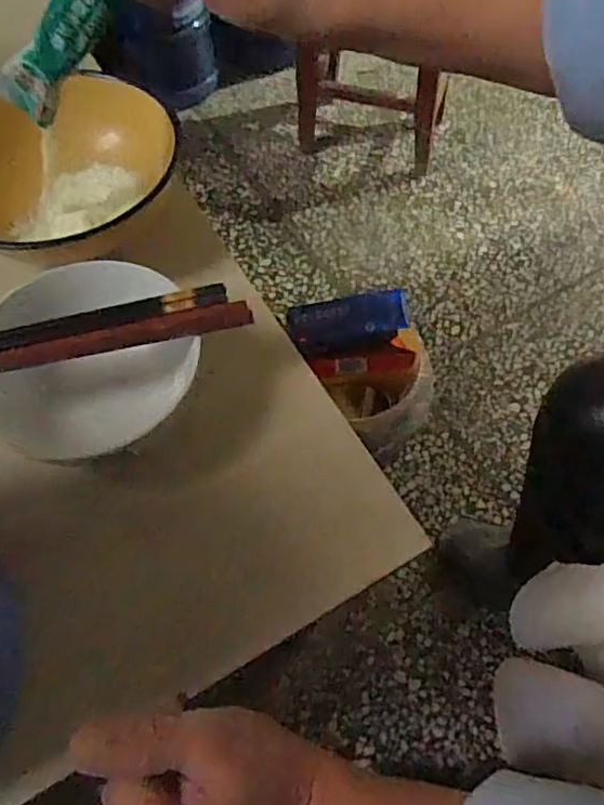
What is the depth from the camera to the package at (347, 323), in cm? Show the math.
Edges: (289, 336), (408, 311)
True size across the view ≈ 14.9 cm
Size in pixels = √((408 − 289)² + (336 − 311)²) = 122 px
Focal length ≈ 620 px
Distance from the camera = focal length × true size ÷ size in pixels = 620 × 14.9 ÷ 122 = 75.7 cm
